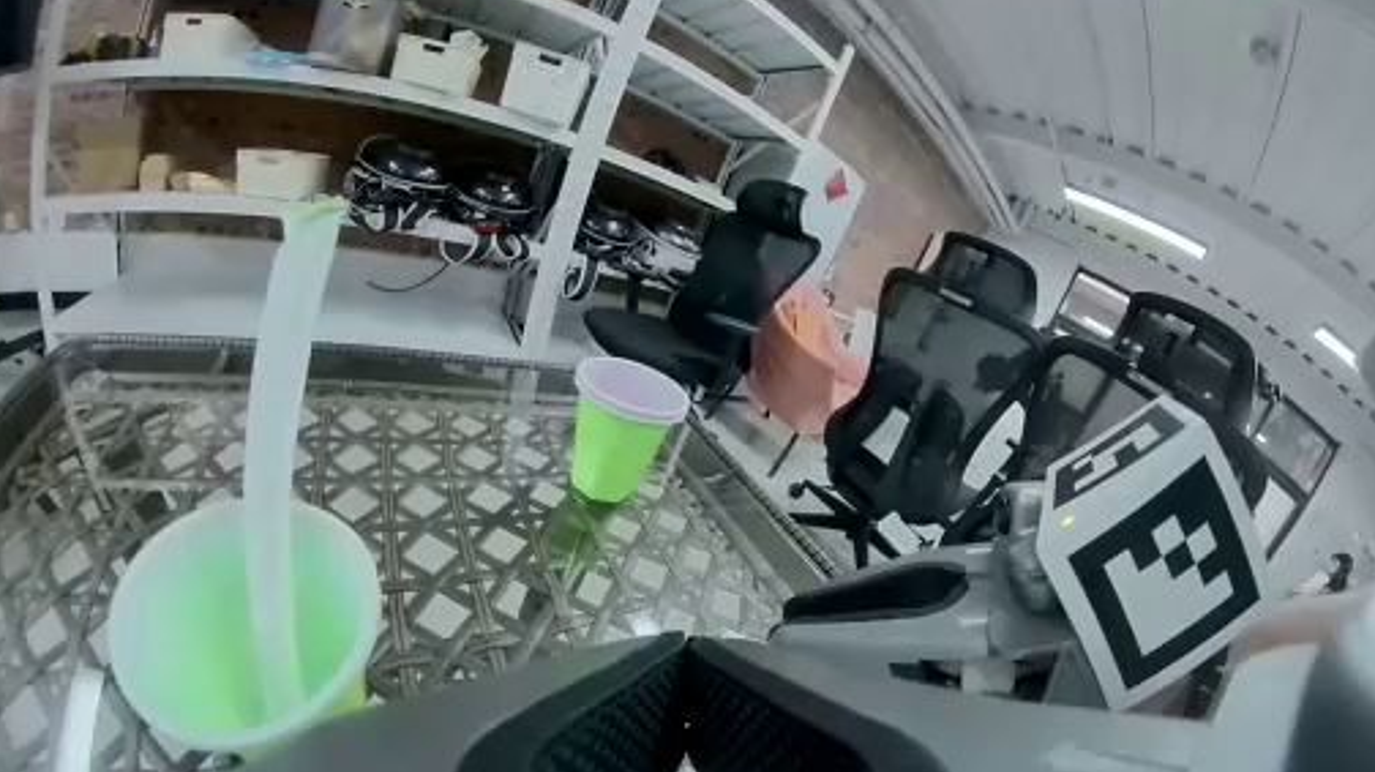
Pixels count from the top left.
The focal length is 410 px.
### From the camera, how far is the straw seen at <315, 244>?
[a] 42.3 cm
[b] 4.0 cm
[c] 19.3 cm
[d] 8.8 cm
d

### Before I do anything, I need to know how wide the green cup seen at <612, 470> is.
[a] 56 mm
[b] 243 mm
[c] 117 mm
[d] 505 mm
a

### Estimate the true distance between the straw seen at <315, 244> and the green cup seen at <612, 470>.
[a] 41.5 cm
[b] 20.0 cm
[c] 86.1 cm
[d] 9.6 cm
b

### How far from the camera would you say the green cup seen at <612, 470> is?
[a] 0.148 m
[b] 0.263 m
b

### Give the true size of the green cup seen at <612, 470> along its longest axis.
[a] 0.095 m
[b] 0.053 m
a

